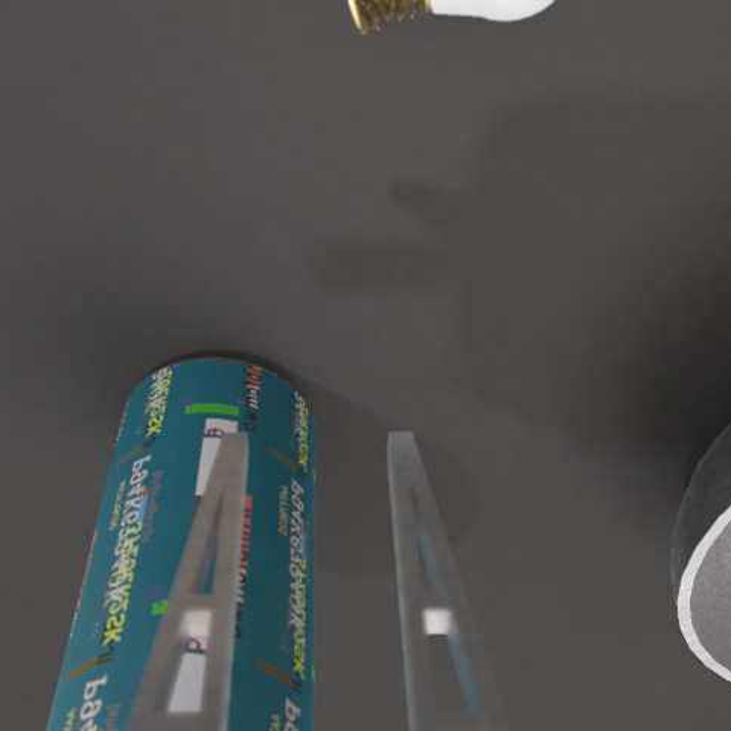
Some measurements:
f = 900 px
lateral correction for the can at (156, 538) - Left
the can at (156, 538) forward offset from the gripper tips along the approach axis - 28 mm
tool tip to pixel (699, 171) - 126 mm
